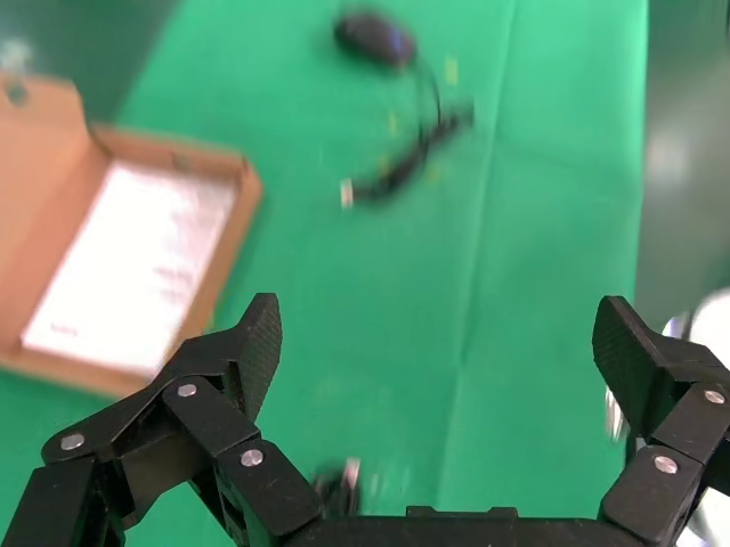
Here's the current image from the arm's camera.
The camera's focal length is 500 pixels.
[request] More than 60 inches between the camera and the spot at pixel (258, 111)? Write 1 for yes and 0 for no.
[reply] 0
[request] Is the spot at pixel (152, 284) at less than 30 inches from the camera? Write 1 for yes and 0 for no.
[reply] 1
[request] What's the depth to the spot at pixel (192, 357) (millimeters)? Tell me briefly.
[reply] Looking through the camera, the spot at pixel (192, 357) is about 126 millimeters away.
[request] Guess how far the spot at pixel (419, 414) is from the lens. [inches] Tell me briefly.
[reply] The spot at pixel (419, 414) appears at a camera distance of 17.5 inches.
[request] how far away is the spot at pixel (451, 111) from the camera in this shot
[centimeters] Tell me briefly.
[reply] The distance between the lens and the spot at pixel (451, 111) is 59.8 centimeters.
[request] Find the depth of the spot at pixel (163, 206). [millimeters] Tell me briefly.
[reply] Seen from the camera, the spot at pixel (163, 206) lies at a depth of 564 millimeters.
